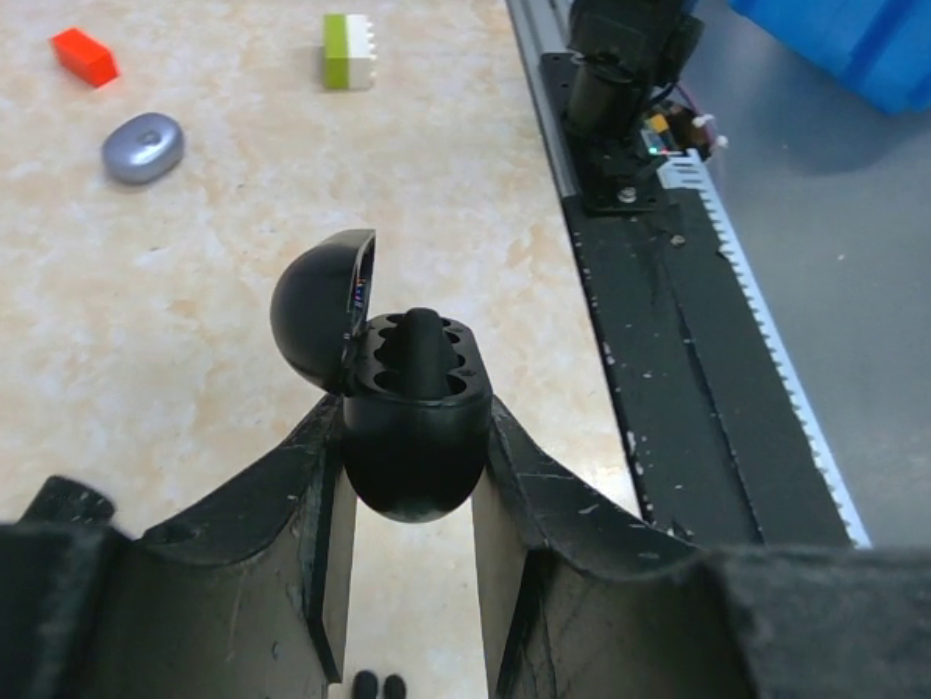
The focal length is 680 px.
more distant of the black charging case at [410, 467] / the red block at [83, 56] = red block
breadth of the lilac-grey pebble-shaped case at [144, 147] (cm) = 6.2
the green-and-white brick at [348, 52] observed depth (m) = 0.570
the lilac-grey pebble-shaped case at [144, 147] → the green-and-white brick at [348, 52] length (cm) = 19.0
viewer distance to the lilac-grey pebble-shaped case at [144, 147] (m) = 0.497
